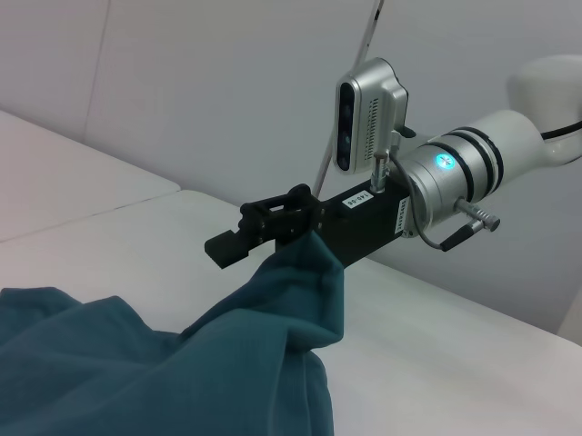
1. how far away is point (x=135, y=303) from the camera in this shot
roughly 18.6 in
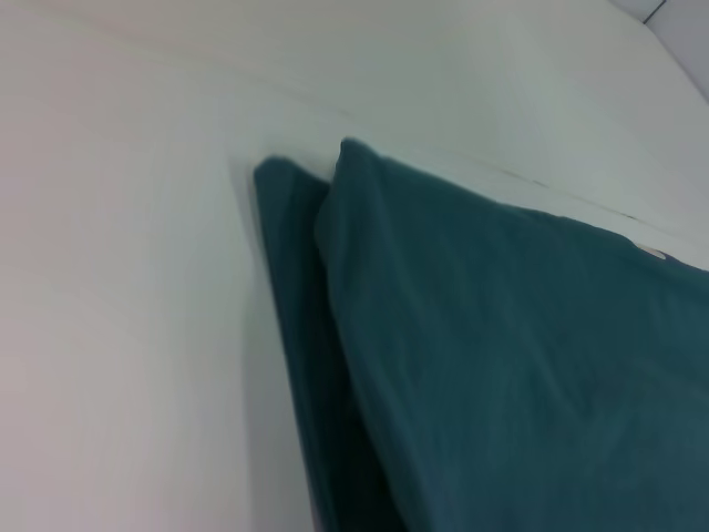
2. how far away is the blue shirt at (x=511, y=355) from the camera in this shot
roughly 13.9 in
